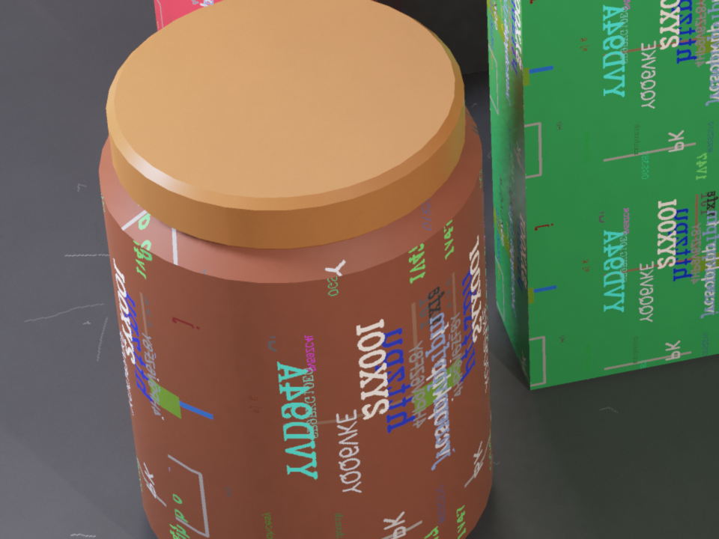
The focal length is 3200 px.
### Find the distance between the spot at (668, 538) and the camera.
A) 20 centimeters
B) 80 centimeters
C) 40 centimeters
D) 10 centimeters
B)

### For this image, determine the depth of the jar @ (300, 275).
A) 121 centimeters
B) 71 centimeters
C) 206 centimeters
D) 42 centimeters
B)

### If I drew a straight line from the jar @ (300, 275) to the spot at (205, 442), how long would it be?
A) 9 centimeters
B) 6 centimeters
B)

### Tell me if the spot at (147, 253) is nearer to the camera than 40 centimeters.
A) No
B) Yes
A)

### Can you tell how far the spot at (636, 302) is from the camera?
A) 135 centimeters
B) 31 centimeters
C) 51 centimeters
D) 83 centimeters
D)

